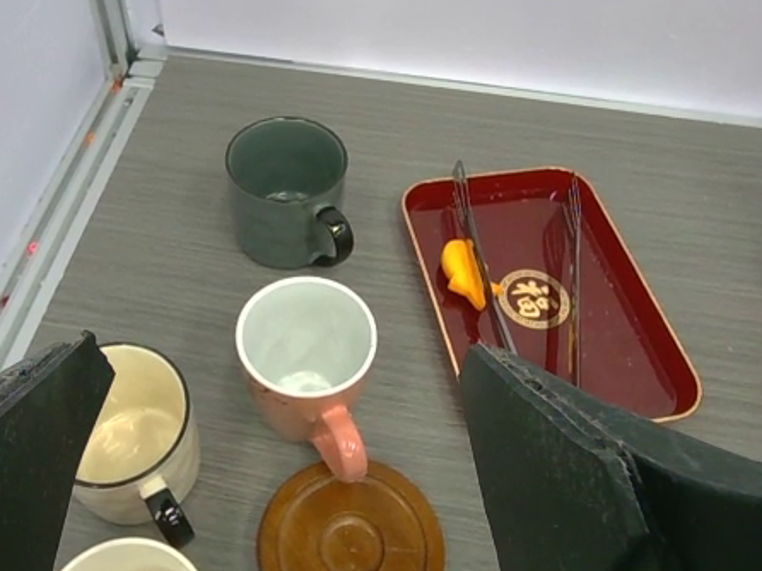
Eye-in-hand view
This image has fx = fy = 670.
Prompt: Horizontally speaking, is the black handle near [168, 517] right of the tool tip?
Response: Nope.

Prompt: Exercise: find the lateral displacement from the fingertips to the pink mug near [306, 356]. No need to be exact.
Response: 12 mm to the right.

Prompt: Operator question: is the dark brown coaster near [349, 551] on the right of the gripper?
Response: Yep.

Prompt: Ignoring left-right and up-down, how far ahead of the fingers along the gripper's pointing direction is the black handle near [168, 517]? No need to be exact.
Response: 50 mm.

Prompt: Along the line the hand is pointing, how far ahead of the fingertips does the dark brown coaster near [349, 551] lie? No need to be exact.
Response: 49 mm.

Prompt: how far do the fingers have to go forward to get to the pink mug near [306, 356]
No need to be exact.
Response: 170 mm.

